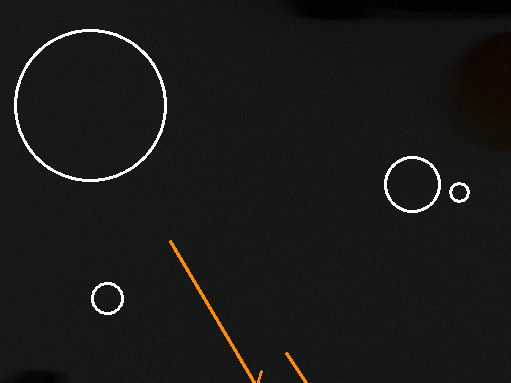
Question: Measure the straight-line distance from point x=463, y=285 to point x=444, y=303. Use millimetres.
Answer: Roughly 15 millimeters.

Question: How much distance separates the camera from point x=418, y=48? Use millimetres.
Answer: Roughly 510 millimeters.

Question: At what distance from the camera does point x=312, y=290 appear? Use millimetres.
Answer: Roughly 411 millimeters.

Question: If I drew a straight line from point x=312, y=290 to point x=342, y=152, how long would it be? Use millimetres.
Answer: Roughly 93 millimeters.

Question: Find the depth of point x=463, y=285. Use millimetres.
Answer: Roughly 409 millimeters.

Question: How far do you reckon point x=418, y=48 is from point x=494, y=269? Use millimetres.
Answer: Roughly 164 millimeters.

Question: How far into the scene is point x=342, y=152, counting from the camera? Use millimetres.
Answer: Roughly 463 millimeters.

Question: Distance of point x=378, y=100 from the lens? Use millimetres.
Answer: Roughly 485 millimeters.

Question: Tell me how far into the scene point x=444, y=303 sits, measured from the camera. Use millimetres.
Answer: Roughly 403 millimeters.

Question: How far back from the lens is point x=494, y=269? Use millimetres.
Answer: Roughly 414 millimeters.

